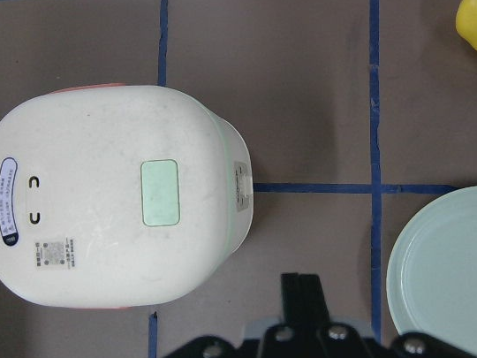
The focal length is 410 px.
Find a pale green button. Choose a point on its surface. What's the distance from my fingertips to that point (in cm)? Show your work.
Where the fingertips would meet: pixel (298, 299), depth ~ 16.0 cm
Pale green button: pixel (159, 173), depth ~ 28.2 cm
Forward = object depth - fingertip depth = 28.2 - 16.0 = 12.2 cm
Right of the fingertips ~ -8.7 cm
Down from the fingertips ~ -4.2 cm
Total distance = sqrt(forward**2 + right**2 + down**2) = sqrt(12.2**2 + (-8.7)**2 + (-4.2)**2) = 15.6 cm
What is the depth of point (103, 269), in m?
0.28
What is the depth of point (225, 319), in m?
0.46
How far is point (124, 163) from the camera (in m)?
0.29
